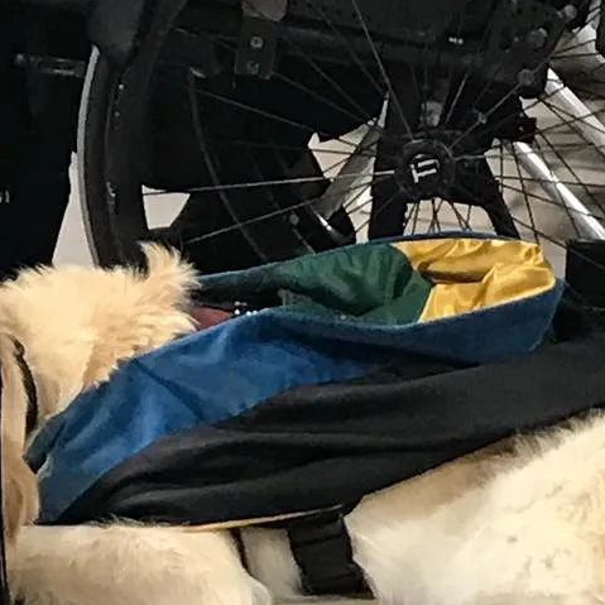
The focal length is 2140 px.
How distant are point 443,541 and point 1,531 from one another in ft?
1.51

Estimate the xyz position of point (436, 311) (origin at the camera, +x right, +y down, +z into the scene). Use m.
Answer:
(0.15, 0.01, 2.36)

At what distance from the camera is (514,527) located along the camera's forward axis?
2187mm

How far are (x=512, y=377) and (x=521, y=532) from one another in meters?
0.19

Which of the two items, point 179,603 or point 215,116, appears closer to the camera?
point 179,603

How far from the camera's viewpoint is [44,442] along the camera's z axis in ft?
7.51

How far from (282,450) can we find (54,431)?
25 centimetres

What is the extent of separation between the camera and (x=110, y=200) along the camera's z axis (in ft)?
8.48

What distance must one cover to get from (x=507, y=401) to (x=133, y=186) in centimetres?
58

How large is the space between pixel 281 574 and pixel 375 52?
2.03 ft

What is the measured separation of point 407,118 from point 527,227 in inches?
21.2

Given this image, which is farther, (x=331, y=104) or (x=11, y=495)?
(x=331, y=104)

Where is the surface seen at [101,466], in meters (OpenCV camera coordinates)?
(-0.21, 0.17, 2.28)

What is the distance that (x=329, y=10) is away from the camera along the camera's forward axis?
250cm

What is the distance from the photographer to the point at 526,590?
2.14 m

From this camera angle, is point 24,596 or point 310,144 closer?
point 24,596

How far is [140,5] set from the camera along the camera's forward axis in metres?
2.44

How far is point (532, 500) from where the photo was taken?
2197 mm

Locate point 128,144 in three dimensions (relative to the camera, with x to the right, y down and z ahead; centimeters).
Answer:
(-21, -19, 255)

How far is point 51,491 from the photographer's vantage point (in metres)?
2.29

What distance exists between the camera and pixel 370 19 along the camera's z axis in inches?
98.1
